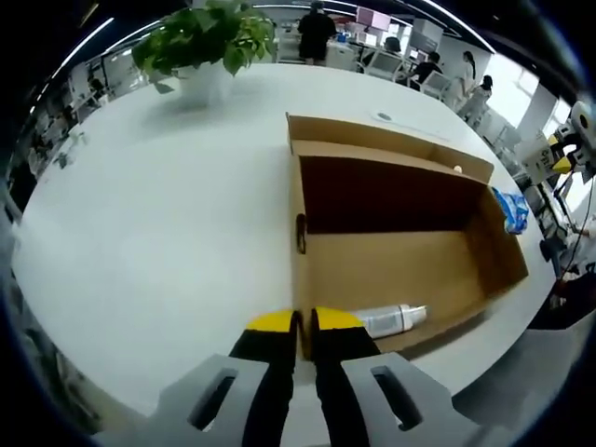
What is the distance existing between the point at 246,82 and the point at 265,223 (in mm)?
573

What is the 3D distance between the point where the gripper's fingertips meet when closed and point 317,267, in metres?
0.074

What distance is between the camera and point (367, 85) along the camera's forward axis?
2.103 ft

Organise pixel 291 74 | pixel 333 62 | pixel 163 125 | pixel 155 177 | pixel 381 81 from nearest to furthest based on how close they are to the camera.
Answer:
pixel 155 177 < pixel 163 125 < pixel 291 74 < pixel 381 81 < pixel 333 62

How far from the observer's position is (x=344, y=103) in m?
0.461

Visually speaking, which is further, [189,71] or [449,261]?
[189,71]

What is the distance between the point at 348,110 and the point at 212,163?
0.359 m

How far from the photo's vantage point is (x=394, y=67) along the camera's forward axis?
1761 millimetres

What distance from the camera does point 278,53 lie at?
6.816ft

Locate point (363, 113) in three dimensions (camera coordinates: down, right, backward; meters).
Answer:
(-0.283, 0.152, -0.441)

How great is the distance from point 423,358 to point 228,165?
1.201ft

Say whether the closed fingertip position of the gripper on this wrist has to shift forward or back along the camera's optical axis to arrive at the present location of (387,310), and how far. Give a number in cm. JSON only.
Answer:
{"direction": "forward", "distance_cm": 3.0}

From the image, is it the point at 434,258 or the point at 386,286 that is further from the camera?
the point at 434,258

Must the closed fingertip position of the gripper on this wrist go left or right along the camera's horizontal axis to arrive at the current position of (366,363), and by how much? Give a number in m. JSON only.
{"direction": "right", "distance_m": 0.025}

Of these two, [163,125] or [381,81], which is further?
[381,81]

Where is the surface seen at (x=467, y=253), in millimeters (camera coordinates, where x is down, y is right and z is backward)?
(50, 255, -228)

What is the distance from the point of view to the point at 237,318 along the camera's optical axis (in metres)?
0.164

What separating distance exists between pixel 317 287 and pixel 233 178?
7.30 inches

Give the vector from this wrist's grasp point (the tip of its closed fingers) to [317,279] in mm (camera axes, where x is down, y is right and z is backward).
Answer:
(7, 14, -65)

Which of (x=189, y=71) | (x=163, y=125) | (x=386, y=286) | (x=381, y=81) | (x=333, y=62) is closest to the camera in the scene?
(x=386, y=286)

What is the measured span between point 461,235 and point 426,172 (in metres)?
0.162

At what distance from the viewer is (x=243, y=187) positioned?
25.3cm

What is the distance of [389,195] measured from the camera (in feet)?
0.662

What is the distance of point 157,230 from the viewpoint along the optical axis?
0.201m

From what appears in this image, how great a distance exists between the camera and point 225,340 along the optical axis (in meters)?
0.150

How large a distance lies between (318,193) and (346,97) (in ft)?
1.577

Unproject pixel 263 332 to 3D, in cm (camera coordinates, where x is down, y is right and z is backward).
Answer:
(5.2, -2.0, -8.1)
